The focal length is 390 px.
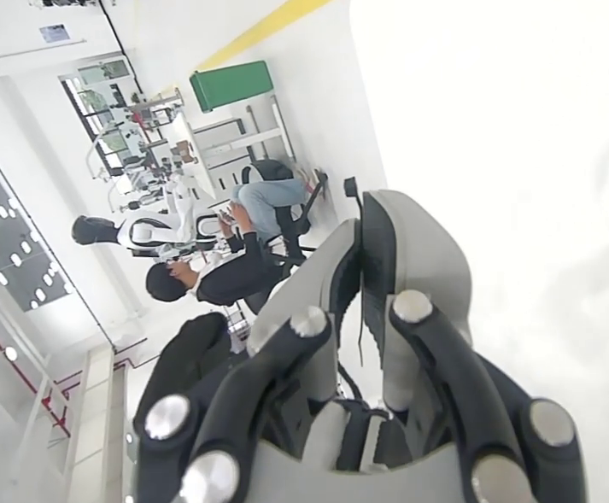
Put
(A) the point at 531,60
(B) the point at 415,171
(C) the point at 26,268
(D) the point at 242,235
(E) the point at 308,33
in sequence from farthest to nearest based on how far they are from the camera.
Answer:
(C) the point at 26,268, (D) the point at 242,235, (E) the point at 308,33, (B) the point at 415,171, (A) the point at 531,60

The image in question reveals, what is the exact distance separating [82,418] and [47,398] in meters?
0.630

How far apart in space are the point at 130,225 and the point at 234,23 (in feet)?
5.116

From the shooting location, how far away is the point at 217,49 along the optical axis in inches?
126.67

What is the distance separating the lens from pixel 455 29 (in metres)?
0.271

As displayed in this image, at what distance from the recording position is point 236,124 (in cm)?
357.0

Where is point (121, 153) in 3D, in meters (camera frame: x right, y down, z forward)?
(-2.823, -1.605, 6.386)

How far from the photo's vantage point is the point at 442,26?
0.921ft

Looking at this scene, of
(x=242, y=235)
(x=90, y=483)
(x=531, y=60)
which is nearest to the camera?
(x=531, y=60)

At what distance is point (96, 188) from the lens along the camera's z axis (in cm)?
664.4

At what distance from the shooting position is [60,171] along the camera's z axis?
6428mm

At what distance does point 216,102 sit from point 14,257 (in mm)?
5526

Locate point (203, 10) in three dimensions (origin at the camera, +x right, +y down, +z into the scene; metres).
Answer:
(-0.811, -2.009, 3.114)

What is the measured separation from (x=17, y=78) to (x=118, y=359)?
445.7 cm

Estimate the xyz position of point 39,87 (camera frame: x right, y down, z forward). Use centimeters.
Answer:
(-387.8, -250.4, 612.7)

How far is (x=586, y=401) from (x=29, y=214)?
7.493m

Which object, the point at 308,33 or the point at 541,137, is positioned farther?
the point at 308,33

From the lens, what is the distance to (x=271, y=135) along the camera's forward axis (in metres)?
2.611

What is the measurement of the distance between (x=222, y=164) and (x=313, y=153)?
1.331 metres

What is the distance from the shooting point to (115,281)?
6.846 metres

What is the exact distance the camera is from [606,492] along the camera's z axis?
1.146 ft

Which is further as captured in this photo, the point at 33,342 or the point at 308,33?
the point at 33,342

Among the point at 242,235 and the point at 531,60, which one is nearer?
the point at 531,60
